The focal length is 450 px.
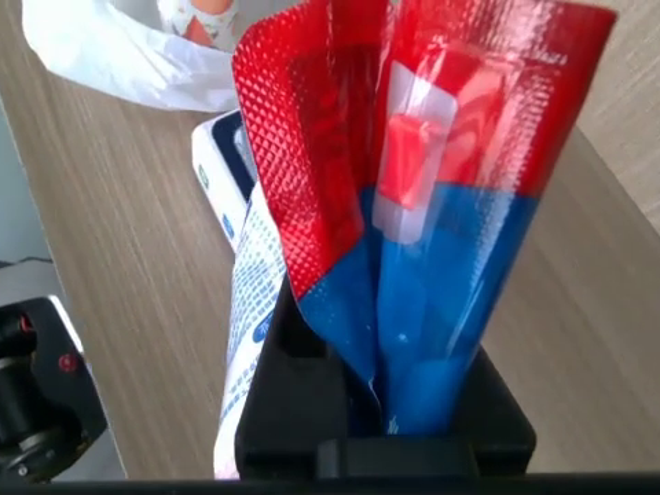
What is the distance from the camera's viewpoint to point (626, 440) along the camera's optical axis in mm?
341

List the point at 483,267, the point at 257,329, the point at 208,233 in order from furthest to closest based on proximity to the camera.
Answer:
the point at 208,233 > the point at 257,329 > the point at 483,267

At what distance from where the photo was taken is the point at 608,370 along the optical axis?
35.4 cm

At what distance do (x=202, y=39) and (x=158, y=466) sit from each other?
31.0cm

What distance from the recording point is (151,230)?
0.33 m

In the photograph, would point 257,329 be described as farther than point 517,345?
No

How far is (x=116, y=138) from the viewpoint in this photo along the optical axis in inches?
13.55

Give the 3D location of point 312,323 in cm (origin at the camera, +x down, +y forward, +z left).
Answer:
(1.2, 7.3, 0.3)

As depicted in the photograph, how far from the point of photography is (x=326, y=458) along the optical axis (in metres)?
0.06

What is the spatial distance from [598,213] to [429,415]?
1.295ft

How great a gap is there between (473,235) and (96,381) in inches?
12.04

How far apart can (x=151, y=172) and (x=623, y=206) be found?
1.304 feet

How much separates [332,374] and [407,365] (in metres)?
0.01

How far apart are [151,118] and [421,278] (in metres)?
0.35

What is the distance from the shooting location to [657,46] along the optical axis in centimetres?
32.7

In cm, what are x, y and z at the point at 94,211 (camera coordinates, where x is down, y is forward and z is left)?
(-2.7, 32.3, 17.4)

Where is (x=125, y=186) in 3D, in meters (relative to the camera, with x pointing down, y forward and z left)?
(-0.046, 0.333, 0.154)

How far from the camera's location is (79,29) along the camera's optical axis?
30.4cm

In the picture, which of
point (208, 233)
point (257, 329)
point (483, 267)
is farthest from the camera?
point (208, 233)

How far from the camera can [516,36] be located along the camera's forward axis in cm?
4.7

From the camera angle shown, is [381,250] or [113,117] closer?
[381,250]

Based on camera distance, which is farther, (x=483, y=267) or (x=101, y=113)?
(x=101, y=113)

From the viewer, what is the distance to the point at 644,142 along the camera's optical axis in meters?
0.37
